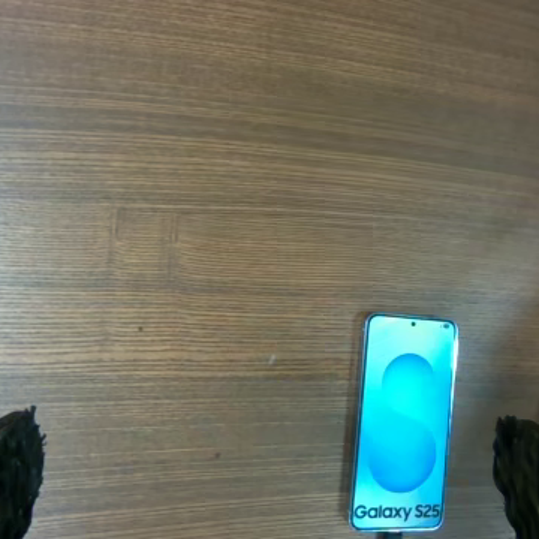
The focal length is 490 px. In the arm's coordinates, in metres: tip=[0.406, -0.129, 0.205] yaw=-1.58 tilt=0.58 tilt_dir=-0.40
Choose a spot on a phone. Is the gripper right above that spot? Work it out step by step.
Phone: pixel (407, 373)
Spot straight below the gripper: (191, 349)
Offset right in the image ≈ 0.147 m
Offset up in the image ≈ -0.018 m
Image right, in the arm's axes = (cos(yaw), sin(yaw)) = (cos(-1.58), sin(-1.58)) = (-0.009, -1.000)
Image up, in the arm's axes = (-sin(yaw), cos(yaw)) = (1.000, -0.009)
Move = offset right × image right + offset up × image up = 0.147 × (-0.009, -1.000) + (-0.018) × (1.000, -0.009) = (-0.019, -0.147) m
Goal = tip + move = (0.406, -0.129) + (-0.019, -0.147) = (0.387, -0.276) m
Length of the move = √((-0.019)² + (-0.147)²) = 0.148 m
Lined up (within 0.02 m)? 0.148 ≥ 0.02, so no
